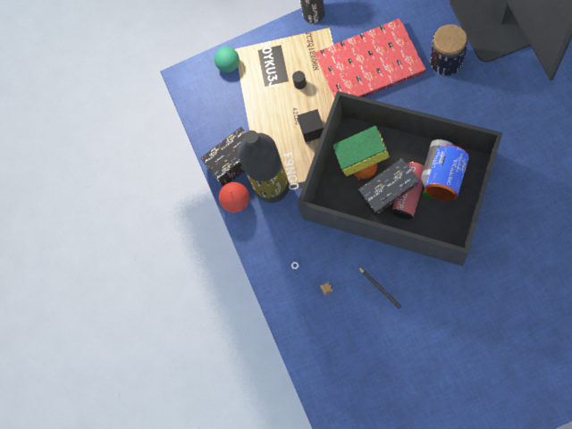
The pencil at (380, 288) and the book at (371, 61) are 0.59 metres apart.
Of the book at (371, 61) and the can at (447, 172), the one farther from the camera is the book.
From the spot at (548, 31) to the box at (388, 187) it is 0.49 metres.
The box at (388, 187) is at a depth of 1.73 metres.
The z-distance from the camera to the spot at (209, 273) is 2.47 metres.
